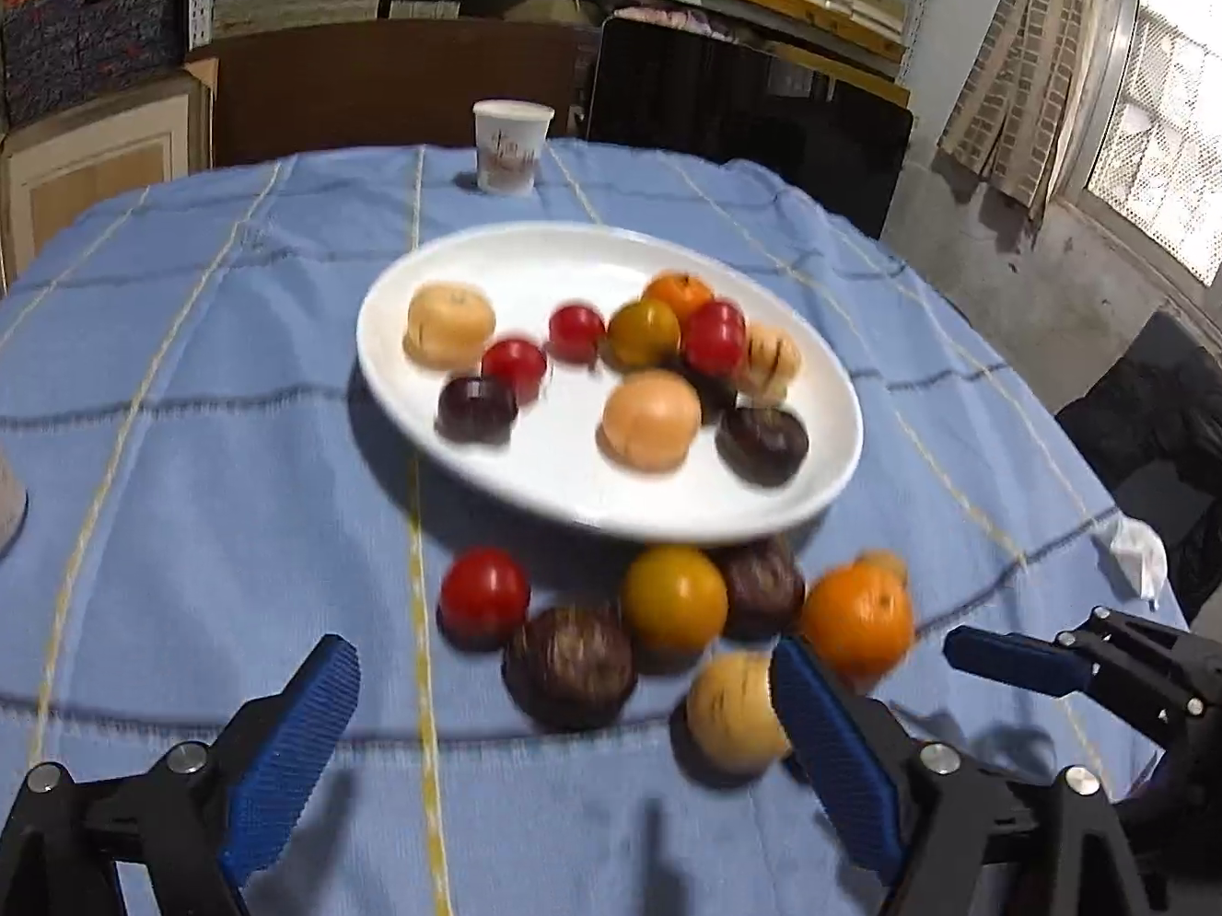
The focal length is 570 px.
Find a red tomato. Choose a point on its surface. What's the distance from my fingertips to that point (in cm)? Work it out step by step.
Where the fingertips would meet: at (561, 639), depth: about 13.1 cm
Red tomato: at (484, 595), depth: about 17.6 cm
Ahead = object depth - fingertip depth = 17.6 - 13.1 = 4.5 cm
Right of the fingertips: about -2.4 cm
Down from the fingertips: about -0.2 cm
Total distance = sqrt(ahead^2 + right^2 + down^2) = sqrt(4.5^2 + (-2.4)^2 + (-0.2)^2) = 5.1 cm
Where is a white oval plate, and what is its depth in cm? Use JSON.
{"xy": [471, 263], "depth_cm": 31.7}
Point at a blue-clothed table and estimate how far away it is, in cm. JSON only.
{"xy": [139, 401], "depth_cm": 23.8}
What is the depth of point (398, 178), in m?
0.479
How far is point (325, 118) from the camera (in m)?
0.973
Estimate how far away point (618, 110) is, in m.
1.089
